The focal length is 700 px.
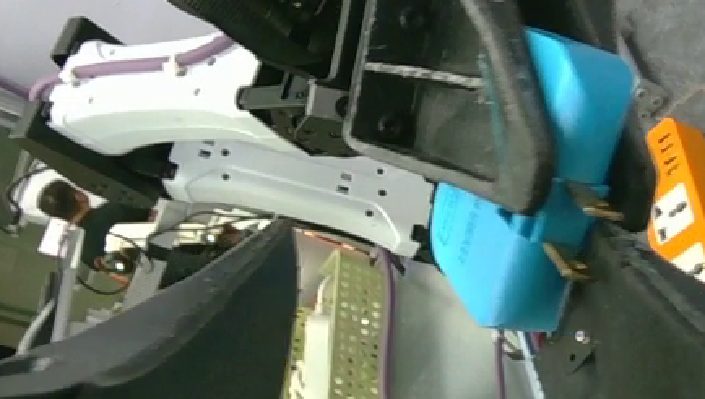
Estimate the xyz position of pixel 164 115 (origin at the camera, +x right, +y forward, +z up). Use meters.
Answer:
(-0.107, 0.423, 0.049)

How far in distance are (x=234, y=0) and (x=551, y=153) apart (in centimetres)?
17.5

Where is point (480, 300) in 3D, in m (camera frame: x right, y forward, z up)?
(0.028, 0.152, -0.022)

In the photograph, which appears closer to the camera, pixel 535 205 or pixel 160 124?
pixel 535 205

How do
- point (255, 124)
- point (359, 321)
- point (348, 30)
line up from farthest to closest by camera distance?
point (359, 321) > point (255, 124) > point (348, 30)

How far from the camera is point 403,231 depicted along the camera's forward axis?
1.737ft

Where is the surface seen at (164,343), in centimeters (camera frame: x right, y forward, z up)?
(-2.2, 8.8, -1.7)

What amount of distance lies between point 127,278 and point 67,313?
0.17 meters

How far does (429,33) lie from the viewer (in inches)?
7.33

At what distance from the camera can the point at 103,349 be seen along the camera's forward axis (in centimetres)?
8.6

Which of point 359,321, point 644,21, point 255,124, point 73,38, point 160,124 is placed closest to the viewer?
point 255,124

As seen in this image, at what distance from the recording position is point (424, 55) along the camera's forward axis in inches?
7.34

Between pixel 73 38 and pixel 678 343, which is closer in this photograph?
pixel 678 343

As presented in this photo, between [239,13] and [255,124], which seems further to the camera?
[255,124]

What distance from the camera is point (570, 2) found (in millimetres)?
166

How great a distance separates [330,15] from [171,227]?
2.199 feet

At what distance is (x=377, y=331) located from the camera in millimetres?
889

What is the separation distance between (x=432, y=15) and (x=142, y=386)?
135 millimetres

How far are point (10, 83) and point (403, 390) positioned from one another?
55.2 cm

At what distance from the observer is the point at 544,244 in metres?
0.14

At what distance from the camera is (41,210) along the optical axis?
754mm

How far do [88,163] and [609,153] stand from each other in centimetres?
42.8

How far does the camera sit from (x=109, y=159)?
506 millimetres
